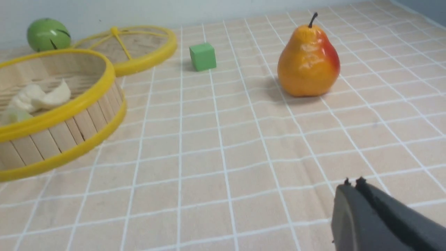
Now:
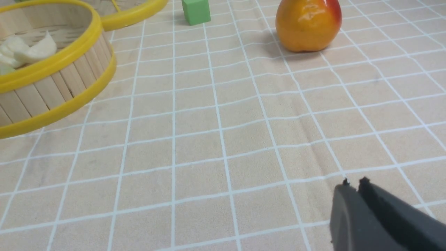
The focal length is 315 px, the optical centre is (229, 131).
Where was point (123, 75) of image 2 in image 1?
[132, 119]
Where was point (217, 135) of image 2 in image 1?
[222, 176]
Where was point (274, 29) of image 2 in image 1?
[276, 75]
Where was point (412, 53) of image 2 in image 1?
[408, 97]
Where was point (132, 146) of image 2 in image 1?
[139, 188]
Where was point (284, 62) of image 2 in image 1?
[286, 106]
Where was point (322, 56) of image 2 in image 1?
[323, 101]
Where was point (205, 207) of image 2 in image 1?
[210, 250]
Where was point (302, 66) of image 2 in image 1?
[304, 110]
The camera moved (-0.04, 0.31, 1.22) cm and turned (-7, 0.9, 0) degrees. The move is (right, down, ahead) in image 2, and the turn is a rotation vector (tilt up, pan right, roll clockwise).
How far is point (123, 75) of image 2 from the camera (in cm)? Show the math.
Match in image 1: (132, 119)
Lens distortion: small
With the camera's turn undone = (132, 119) rotated by (7, -0.9, 0) degrees = (125, 80)
Shift in y = 80 - 75 = 5 px, too small to triangulate
Depth ≈ 41.1 cm
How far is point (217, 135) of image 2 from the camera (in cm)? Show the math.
Match in image 1: (222, 176)
Lens distortion: small
With the camera's turn undone = (222, 176) rotated by (7, -0.9, 0) degrees = (217, 137)
Shift in y = 137 - 135 = 2 px, too small to triangulate
Depth ≈ 31.5 cm
